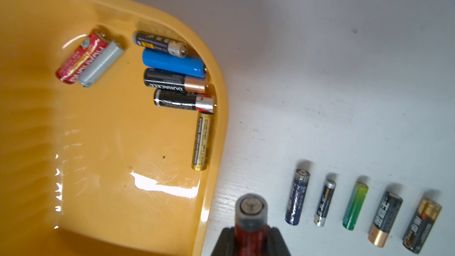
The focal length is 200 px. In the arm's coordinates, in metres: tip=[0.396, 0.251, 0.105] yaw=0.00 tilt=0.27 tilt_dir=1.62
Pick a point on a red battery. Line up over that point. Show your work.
Red battery: at (251, 214)
Where the gripper would land: (247, 238)
Error right in the picture ≈ 0.001 m
Error up in the picture ≈ 0.018 m
Picture right, in the arm's axes = (cos(yaw), sin(yaw)) = (cos(0.00), sin(0.00)) = (1.000, 0.000)
Picture up, in the arm's axes = (-sin(yaw), cos(yaw)) = (0.000, 1.000)
Move = error right × picture right + error up × picture up = 0.001 × (1.000, 0.000) + 0.018 × (0.000, 1.000) = (0.001, 0.018) m
Goal = tip + move = (0.396, 0.251) + (0.001, 0.018) = (0.397, 0.269) m
Length of the move = √(0.001² + 0.018²) = 0.018 m
Lined up before moving (within 0.02 m)? 0.018 < 0.02, so yes
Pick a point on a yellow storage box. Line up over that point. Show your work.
Yellow storage box: at (36, 161)
Where the gripper would land: (247, 238)
Error right in the picture ≈ -0.180 m
Error up in the picture ≈ 0.005 m
Picture right, in the arm's axes = (cos(yaw), sin(yaw)) = (cos(0.00), sin(0.00)) = (1.000, 0.000)
Picture up, in the arm's axes = (-sin(yaw), cos(yaw)) = (0.000, 1.000)
Move = error right × picture right + error up × picture up = -0.180 × (1.000, 0.000) + 0.005 × (0.000, 1.000) = (-0.180, 0.005) m
Goal = tip + move = (0.396, 0.251) + (-0.180, 0.005) = (0.216, 0.256) m
Length of the move = √((-0.180)² + 0.005²) = 0.180 m
Lined up before moving (within 0.02 m)? 0.180 ≥ 0.02, so no
